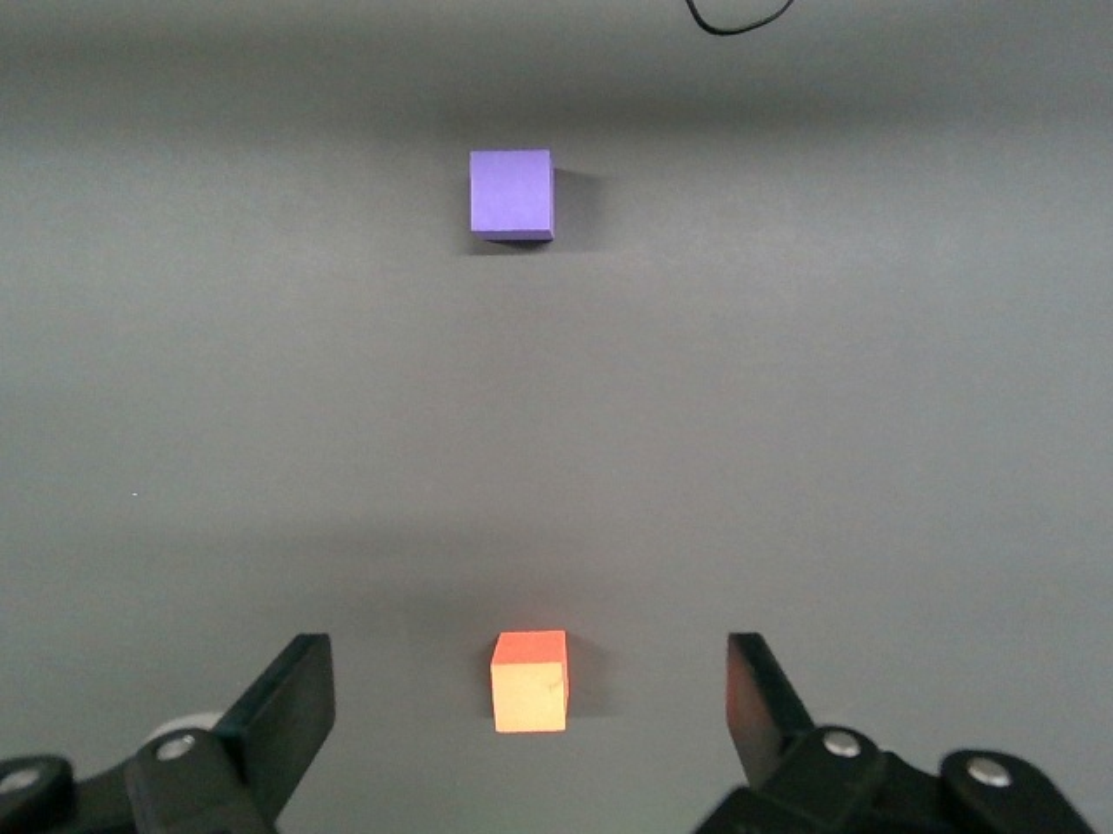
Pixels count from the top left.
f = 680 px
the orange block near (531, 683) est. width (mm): 68
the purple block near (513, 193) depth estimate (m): 0.516
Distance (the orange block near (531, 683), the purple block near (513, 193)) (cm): 40.1
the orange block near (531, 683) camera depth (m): 0.568
